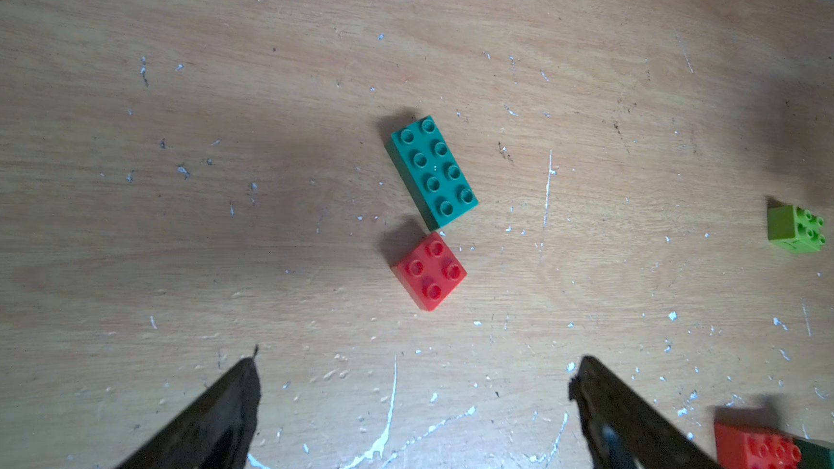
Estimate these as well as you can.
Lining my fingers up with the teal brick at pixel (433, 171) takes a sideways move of 1.7 cm right.
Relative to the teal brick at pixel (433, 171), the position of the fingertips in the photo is lower.
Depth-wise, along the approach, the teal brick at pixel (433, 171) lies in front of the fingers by 12.8 cm.
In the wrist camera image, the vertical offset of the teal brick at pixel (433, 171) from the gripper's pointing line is 0.3 cm up.
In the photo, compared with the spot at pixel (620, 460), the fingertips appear higher.
